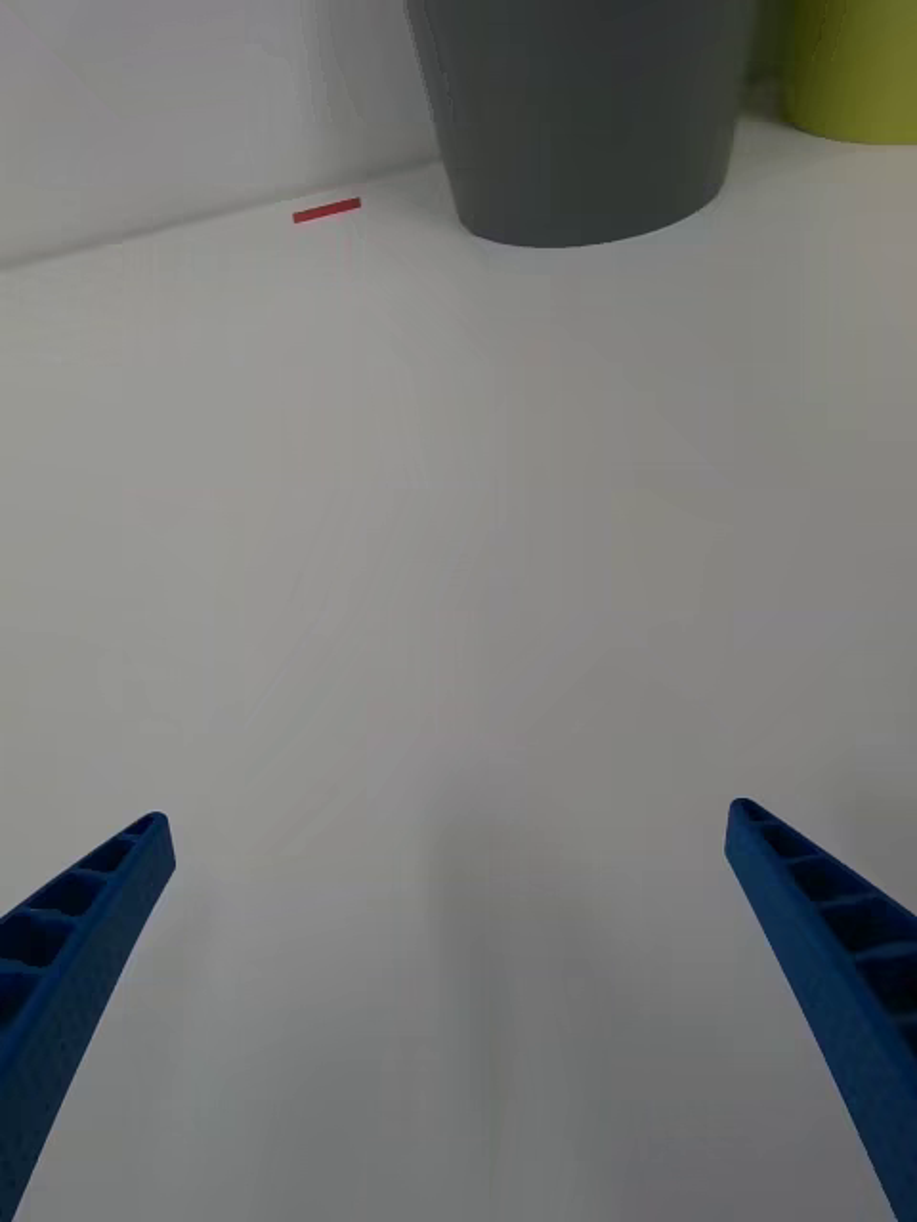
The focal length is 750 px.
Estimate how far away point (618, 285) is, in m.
0.362
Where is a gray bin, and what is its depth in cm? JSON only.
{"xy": [574, 115], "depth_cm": 35.0}
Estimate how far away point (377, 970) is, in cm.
17.1
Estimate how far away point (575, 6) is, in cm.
31.5
